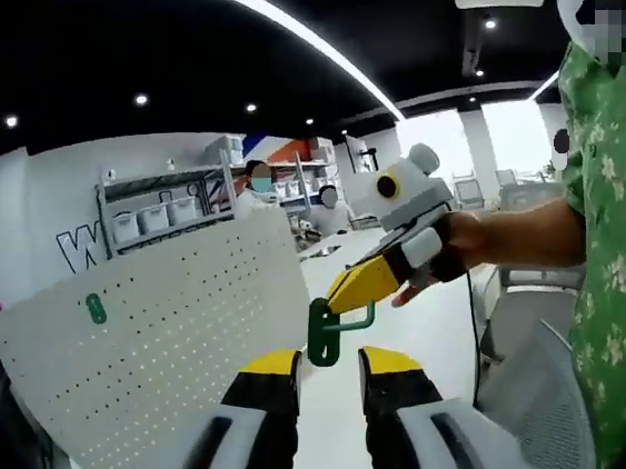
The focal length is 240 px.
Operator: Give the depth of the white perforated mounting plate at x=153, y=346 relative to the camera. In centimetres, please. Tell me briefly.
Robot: 28.0 cm, roughly.
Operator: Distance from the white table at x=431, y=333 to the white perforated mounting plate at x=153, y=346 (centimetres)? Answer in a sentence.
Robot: The distance is about 57.7 cm.
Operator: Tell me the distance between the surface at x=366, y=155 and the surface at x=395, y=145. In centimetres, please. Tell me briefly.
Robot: Around 374.4 cm.
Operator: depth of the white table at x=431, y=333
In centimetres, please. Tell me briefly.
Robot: Looks like 47.5 cm.
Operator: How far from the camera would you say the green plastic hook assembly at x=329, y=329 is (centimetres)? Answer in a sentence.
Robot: It's about 13.5 cm away.
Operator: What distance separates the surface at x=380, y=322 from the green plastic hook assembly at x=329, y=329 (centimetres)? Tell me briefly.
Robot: Approximately 53.2 cm.
